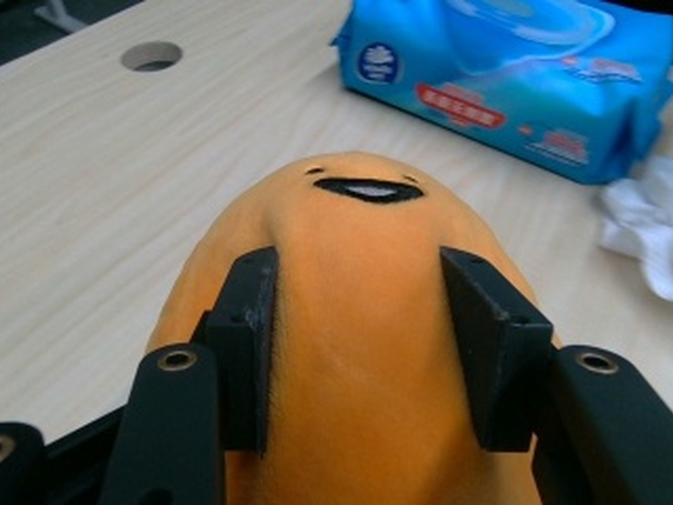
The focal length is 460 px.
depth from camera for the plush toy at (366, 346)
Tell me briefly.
Maybe 0.086 metres.
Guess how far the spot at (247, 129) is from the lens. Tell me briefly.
0.313 metres from the camera.
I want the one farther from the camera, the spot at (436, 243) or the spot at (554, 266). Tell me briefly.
The spot at (554, 266), by depth.
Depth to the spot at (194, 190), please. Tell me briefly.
0.274 metres from the camera.
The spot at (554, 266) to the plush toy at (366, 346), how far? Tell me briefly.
About 0.200 metres apart.
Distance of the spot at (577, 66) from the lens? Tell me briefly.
The depth is 0.269 metres.
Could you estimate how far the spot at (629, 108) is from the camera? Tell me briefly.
Estimated at 0.252 metres.
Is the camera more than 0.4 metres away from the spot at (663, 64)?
No
